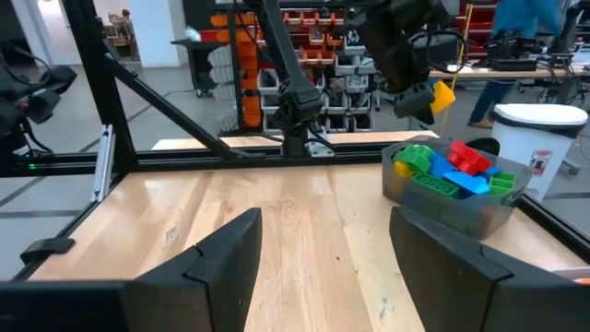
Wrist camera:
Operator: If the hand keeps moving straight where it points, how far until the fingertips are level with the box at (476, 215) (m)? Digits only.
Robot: 0.272
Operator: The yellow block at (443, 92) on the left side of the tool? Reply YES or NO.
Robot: NO
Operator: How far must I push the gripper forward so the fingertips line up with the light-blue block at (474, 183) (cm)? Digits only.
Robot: 30.3
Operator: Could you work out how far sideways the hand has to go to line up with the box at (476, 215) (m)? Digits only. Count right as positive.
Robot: 0.242
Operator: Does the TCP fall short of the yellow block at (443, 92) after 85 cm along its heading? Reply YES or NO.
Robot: NO
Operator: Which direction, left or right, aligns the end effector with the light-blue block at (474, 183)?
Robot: right
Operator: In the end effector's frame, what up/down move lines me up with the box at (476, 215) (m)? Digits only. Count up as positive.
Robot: -0.153
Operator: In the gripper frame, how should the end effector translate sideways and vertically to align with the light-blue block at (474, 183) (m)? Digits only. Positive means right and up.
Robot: 0.250, -0.119
